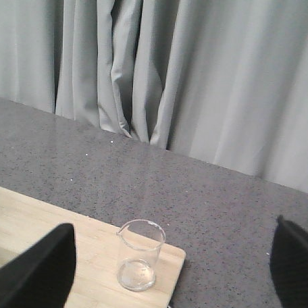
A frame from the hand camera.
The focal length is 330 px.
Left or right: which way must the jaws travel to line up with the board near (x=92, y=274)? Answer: That's left.
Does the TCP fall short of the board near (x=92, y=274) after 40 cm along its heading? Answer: no
